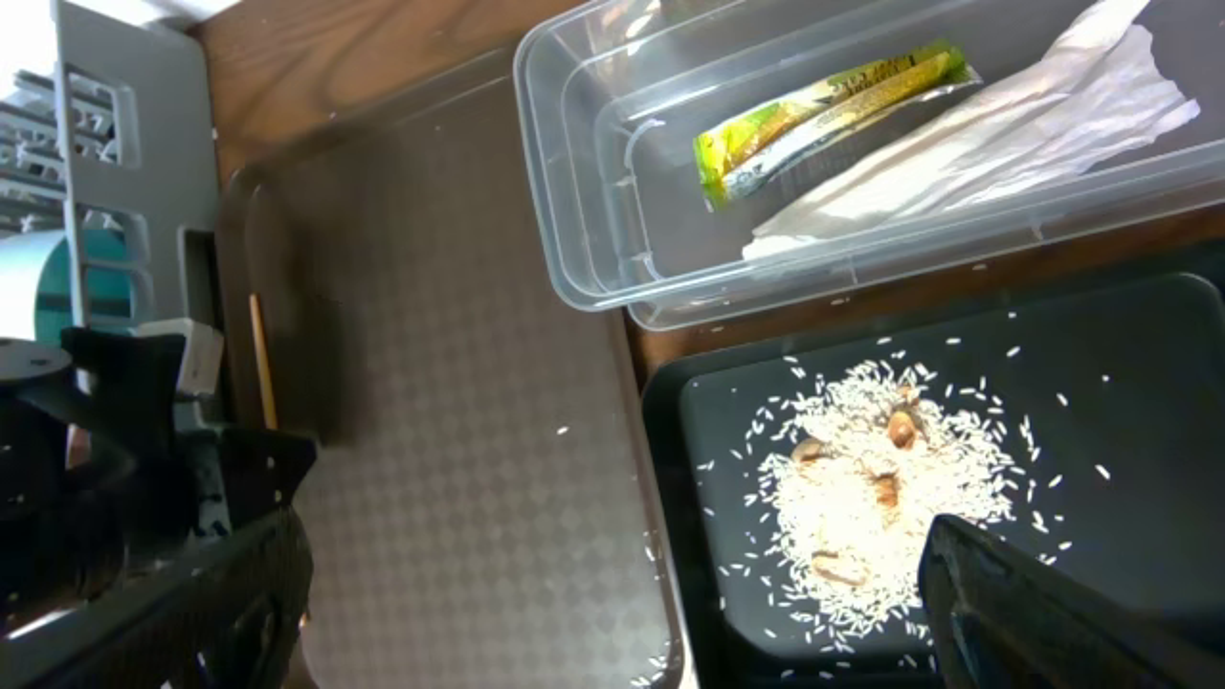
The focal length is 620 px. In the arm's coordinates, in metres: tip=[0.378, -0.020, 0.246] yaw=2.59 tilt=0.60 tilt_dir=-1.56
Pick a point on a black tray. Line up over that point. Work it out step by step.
Black tray: pixel (1124, 324)
Spot straight below the gripper: (770, 437)
Offset right in the image ≈ 0.157 m
Offset up in the image ≈ 0.056 m
Image right, in the arm's axes = (cos(yaw), sin(yaw)) = (cos(2.59), sin(2.59)) = (-0.852, 0.524)
Image up, in the arm's axes = (-sin(yaw), cos(yaw)) = (-0.524, -0.852)
Move = offset right · image right + offset up · image up = 0.157 · (-0.852, 0.524) + 0.056 · (-0.524, -0.852) = (-0.163, 0.035) m
Goal = tip + move = (0.378, -0.020) + (-0.163, 0.035) = (0.215, 0.015) m
Distance to move = √((-0.163)² + 0.035²) = 0.167 m
Already lined up (within 0.02 m)? 0.167 ≥ 0.02, so no
